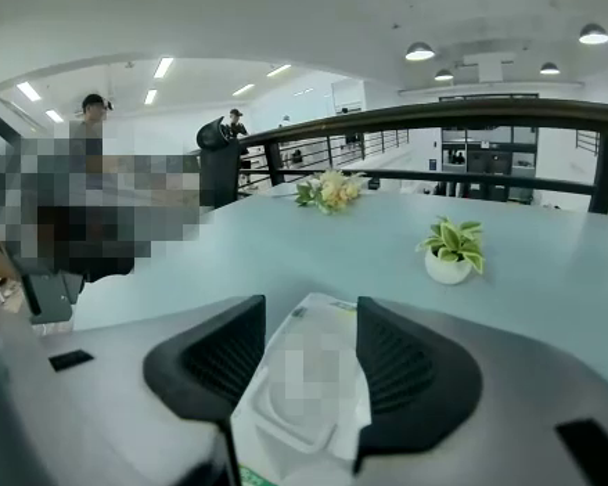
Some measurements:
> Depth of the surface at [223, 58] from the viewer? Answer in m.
In this image, the depth of the surface at [223, 58] is roughly 1.85 meters.
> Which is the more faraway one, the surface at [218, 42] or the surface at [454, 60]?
Of the surface at [218, 42] and the surface at [454, 60], the one farther from the camera is the surface at [454, 60].
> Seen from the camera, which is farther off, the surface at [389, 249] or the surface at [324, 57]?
Between the surface at [389, 249] and the surface at [324, 57], the one lying at greater depth is the surface at [324, 57].
